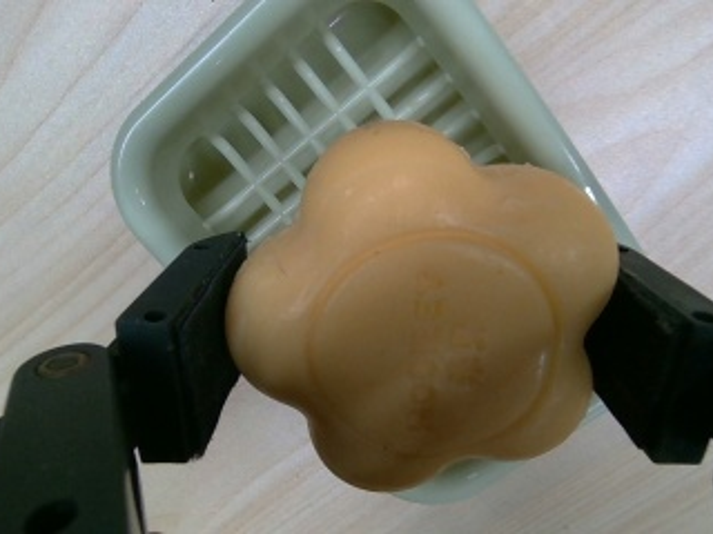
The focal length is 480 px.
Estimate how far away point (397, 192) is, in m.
0.07
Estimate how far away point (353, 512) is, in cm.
16.7
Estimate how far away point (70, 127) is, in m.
0.13
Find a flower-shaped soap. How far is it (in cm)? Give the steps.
Position in the image: (415, 305)
Opposite edges: (358, 486), (476, 167)
Size in pixels = sqrt((476 - 358)^2 + (486 - 167)^2) = 340 px
True size ≈ 5.5 cm
Distance from the camera = focal length * true size / size in pixels = 480 * 5.5 / 340 = 7.8 cm
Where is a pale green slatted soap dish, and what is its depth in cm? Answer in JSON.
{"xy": [310, 67], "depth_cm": 11.3}
